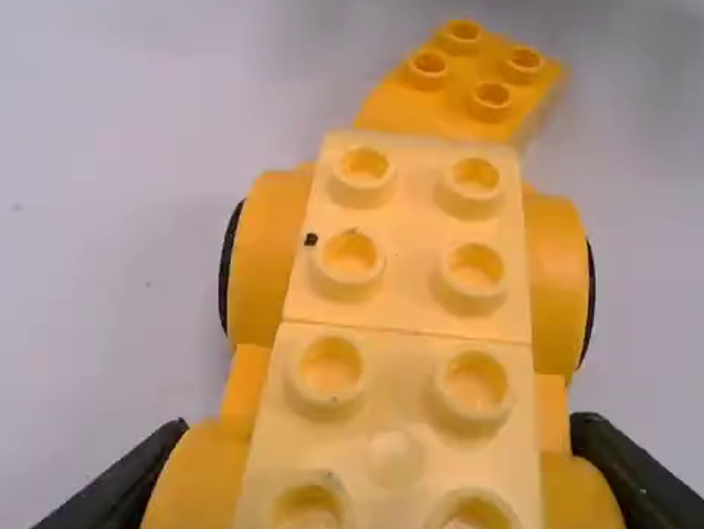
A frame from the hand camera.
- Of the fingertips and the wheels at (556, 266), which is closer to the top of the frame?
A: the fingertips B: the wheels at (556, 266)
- B
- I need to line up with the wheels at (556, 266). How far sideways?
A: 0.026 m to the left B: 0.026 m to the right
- B
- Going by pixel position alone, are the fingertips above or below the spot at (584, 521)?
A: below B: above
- B
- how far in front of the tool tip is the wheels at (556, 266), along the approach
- 0.007 m
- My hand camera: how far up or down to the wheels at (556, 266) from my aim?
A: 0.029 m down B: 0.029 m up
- B
